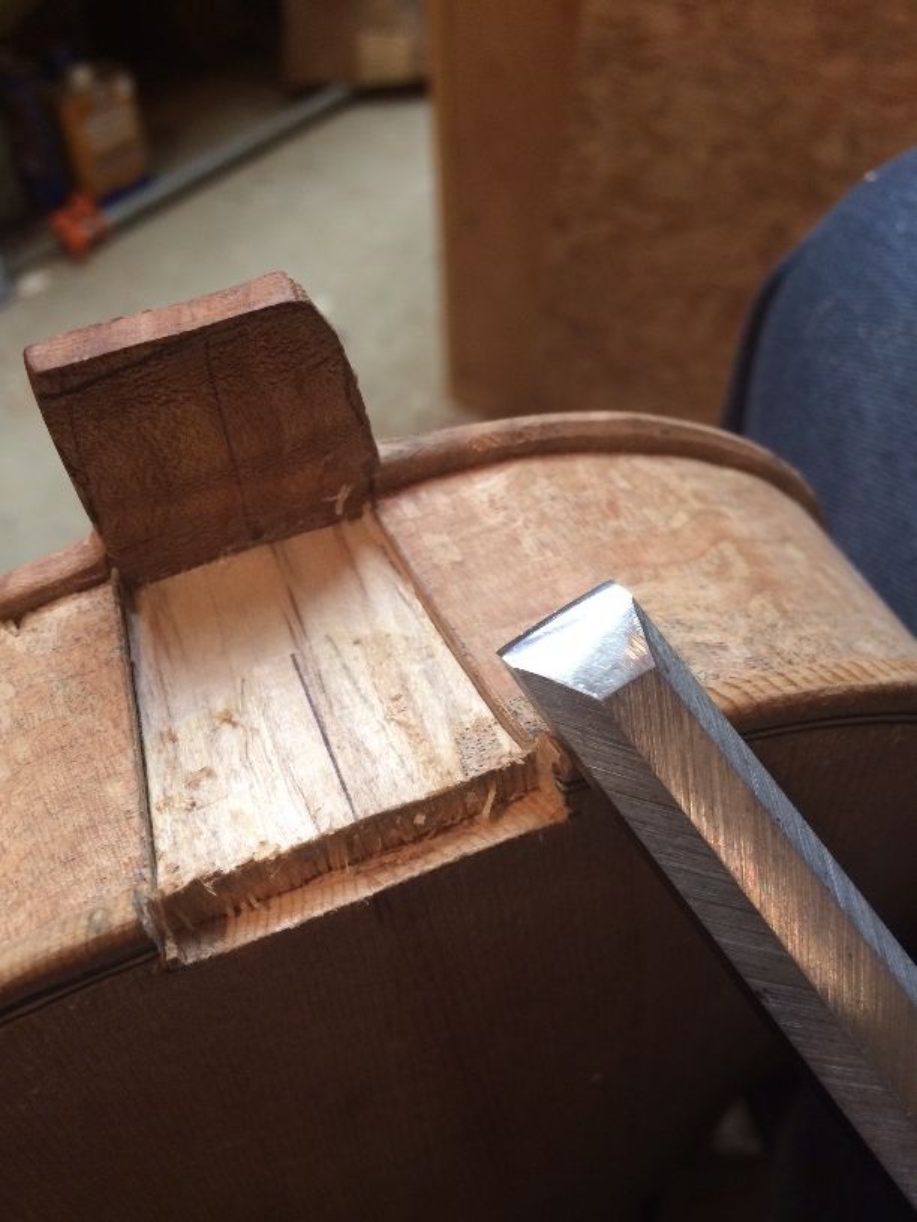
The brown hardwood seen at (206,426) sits 18.1 cm from the camera.
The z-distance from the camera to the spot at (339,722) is 17.6 cm.
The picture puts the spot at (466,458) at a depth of 19.9 cm.
